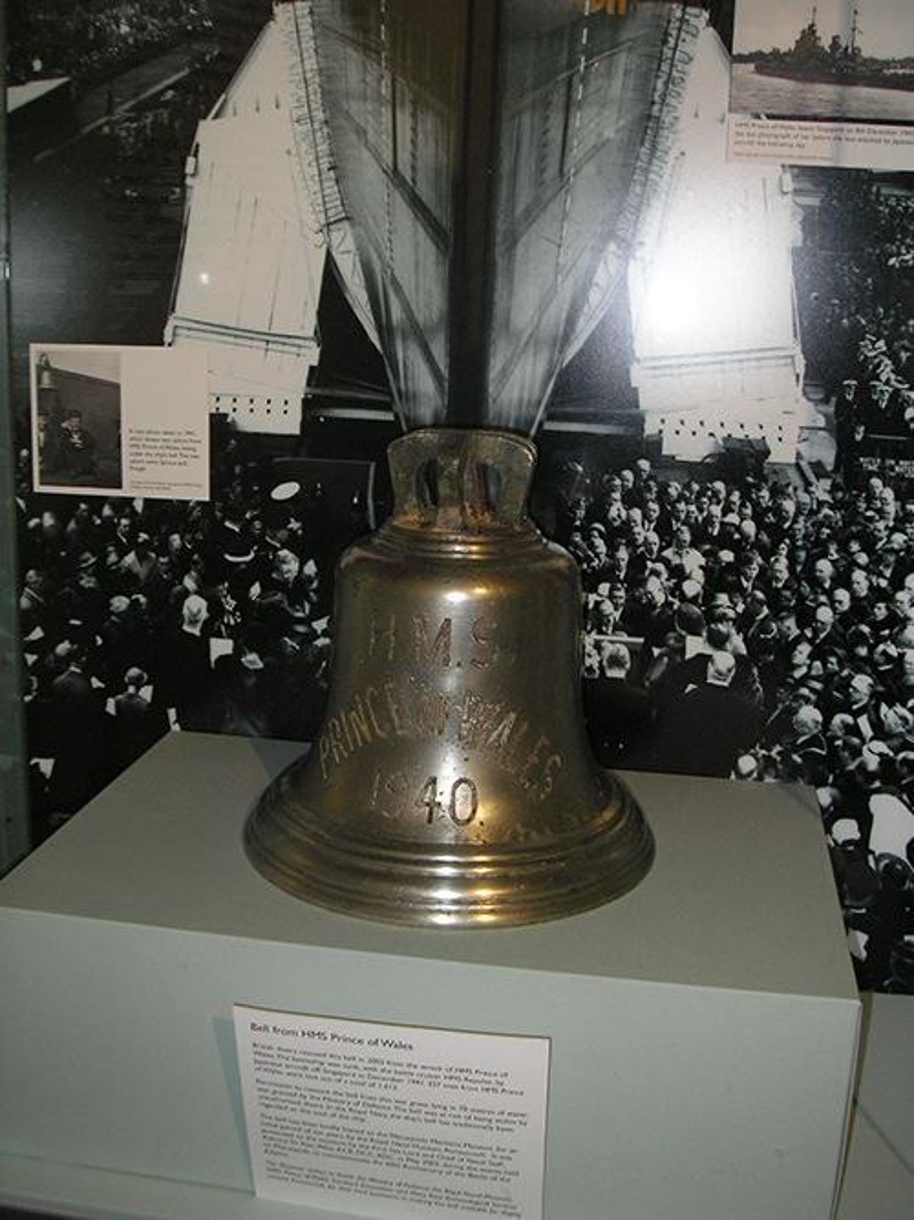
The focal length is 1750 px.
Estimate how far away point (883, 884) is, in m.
2.083
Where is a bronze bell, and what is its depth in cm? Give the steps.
Position in the image: (454, 717)
Edge pixels: (446, 926), (465, 432)
Apparent span = sqrt((465 - 446)**2 + (926 - 432)**2) = 494 px
Real span ~ 50.0 cm
Distance = focal length * real span / apparent span = 1750 * 50.0 / 494 = 177.1 cm
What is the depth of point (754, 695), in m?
2.052
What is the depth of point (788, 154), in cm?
195.2
